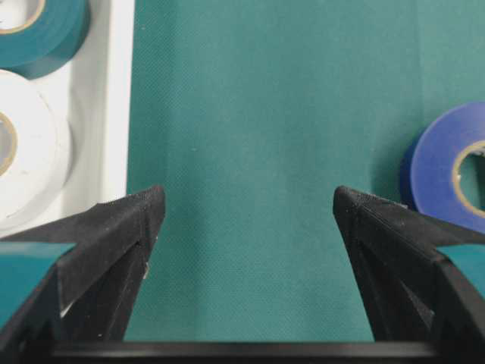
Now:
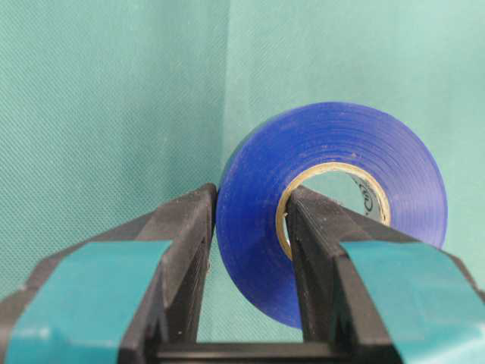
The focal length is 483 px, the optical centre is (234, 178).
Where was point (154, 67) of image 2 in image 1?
[356, 86]
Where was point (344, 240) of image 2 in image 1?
on the gripper
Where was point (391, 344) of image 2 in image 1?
on the gripper
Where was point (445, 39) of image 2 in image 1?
out of view
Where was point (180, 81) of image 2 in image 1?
[380, 96]
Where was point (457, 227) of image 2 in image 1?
out of view
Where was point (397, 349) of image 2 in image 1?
on the gripper
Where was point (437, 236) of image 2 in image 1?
out of view
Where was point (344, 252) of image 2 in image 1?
on the gripper
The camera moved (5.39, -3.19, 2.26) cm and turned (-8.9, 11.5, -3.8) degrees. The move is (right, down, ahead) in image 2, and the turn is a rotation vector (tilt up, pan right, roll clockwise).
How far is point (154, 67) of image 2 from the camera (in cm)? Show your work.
Match in image 1: (356, 86)
Lens distortion: small
Without the rotation = (356, 86) rotated by (8.9, -11.5, 3.8) degrees = (268, 15)
Parallax in x = 268 - 154 = 114 px
Pixels from centre = 268 - 234 = 34 px
Depth = (focal length × move right - pixels from centre × move ahead) / parallax = (483 × 5.39 - 34 × 2.26) / 114 = (2603.37 - 76.84) / 114 = 2526.53 / 114 = 22.2 cm
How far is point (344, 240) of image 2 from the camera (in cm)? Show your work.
Match in image 1: it moves with the camera, so can't triangulate
Estimated depth ≈ 10.1 cm
